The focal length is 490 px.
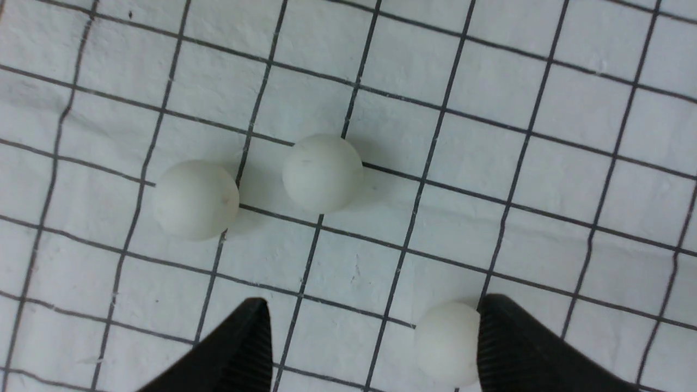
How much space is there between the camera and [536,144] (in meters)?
0.27

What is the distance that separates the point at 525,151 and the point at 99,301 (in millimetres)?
245

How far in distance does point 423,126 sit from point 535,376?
19.6 cm

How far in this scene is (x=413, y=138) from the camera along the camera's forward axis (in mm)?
266

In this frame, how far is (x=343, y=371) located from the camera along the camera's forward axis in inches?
10.71

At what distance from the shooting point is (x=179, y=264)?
268 mm

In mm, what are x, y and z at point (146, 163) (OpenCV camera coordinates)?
(-108, -20, 264)

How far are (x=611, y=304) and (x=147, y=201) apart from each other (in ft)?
0.85

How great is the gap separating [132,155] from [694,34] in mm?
312

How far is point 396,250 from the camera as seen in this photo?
0.27 m

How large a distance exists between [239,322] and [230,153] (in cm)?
18.1

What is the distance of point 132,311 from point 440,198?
0.18 metres

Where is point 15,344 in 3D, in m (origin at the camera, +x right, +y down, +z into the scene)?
(-0.183, 0.079, 0.270)

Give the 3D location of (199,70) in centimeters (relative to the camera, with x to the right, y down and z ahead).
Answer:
(-8.0, -6.9, 26.3)

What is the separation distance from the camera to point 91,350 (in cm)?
27.0

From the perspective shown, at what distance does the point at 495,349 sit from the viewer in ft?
0.33

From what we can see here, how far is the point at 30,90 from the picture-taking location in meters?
0.26

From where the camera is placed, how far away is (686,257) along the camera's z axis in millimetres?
274
